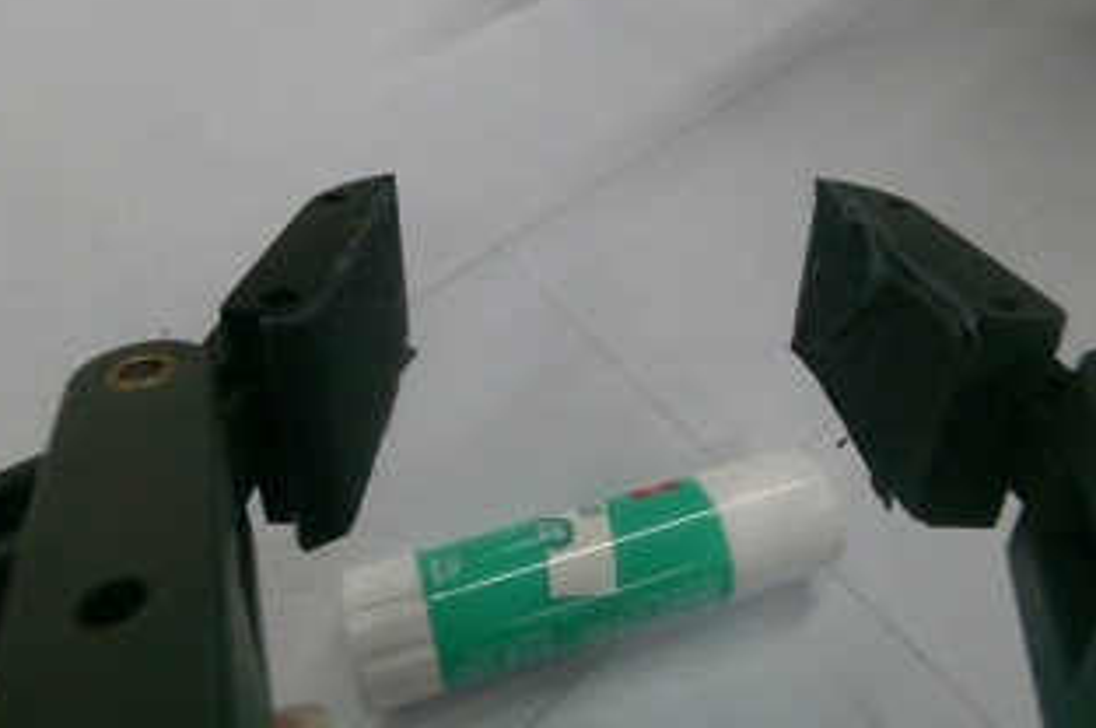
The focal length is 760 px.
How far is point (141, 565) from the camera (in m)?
0.055
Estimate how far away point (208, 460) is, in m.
0.065
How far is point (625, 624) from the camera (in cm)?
14.2
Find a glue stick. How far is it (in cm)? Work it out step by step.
Pixel: (474, 607)
Edge pixels: (352, 643), (838, 507)
Span in pixels = √((838 − 352)² + (643 − 507)²) = 505 px
Actual span ≈ 9.5 cm
Depth = focal length × actual span ÷ span in pixels = 760 × 9.5 ÷ 505 = 14.3 cm
